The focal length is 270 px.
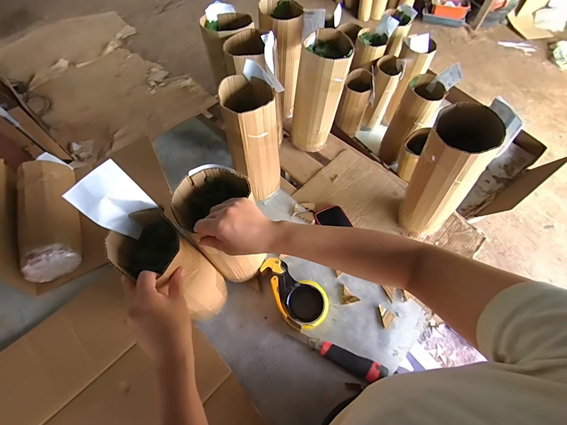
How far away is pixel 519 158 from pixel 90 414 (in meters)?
1.71

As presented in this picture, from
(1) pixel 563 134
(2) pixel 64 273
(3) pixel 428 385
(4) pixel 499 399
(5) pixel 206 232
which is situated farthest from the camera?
(1) pixel 563 134

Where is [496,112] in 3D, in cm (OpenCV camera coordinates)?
(35.0, -16.4, 45.1)

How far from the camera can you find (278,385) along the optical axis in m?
0.55

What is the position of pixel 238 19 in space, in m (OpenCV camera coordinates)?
(-0.114, -0.492, 0.698)

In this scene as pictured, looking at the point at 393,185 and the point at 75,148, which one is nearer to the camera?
the point at 393,185

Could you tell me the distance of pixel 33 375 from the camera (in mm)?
574

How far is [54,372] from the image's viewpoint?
574 millimetres

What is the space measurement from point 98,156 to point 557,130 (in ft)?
9.93

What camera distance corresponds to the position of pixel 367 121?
1.27m

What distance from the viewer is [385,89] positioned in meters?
1.10

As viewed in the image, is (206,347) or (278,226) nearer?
(278,226)

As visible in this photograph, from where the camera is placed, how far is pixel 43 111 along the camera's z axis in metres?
2.08

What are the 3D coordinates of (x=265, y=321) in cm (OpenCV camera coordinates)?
(-4.1, 24.6, 61.7)

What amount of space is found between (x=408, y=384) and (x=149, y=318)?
27.6cm

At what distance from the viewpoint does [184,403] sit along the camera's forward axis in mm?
299

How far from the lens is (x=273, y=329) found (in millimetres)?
610

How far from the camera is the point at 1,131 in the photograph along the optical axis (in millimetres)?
1104

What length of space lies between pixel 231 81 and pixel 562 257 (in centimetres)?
169.4

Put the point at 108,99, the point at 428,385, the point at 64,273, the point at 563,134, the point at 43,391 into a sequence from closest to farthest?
the point at 428,385 → the point at 43,391 → the point at 64,273 → the point at 563,134 → the point at 108,99

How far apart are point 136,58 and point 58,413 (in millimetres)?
2591

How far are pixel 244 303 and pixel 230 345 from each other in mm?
92
